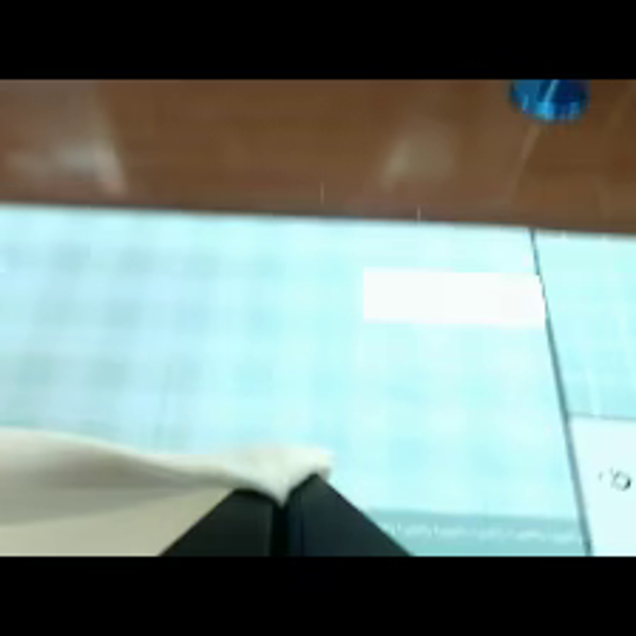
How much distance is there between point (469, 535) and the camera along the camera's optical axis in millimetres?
625

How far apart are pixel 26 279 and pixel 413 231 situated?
18.93 inches

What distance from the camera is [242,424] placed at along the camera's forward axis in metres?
0.687

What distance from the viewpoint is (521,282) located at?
0.788m

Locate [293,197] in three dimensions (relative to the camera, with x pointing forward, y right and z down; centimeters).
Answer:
(86.0, 2.3, -20.8)

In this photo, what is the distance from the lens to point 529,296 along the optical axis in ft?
2.548

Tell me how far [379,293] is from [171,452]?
0.308 m

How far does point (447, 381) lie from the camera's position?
715 mm

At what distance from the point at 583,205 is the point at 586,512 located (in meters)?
0.425

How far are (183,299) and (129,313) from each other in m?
0.065

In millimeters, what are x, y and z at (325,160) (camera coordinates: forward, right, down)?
(899, 68, -268)

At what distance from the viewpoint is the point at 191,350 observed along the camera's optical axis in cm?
73.1

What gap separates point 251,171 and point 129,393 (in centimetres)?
36.4

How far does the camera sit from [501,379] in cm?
71.7

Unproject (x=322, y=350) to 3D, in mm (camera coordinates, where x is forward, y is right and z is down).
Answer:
(733, 52, -4)

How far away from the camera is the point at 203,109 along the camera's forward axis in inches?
37.50

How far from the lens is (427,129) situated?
935 millimetres

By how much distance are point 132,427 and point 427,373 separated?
1.068 ft
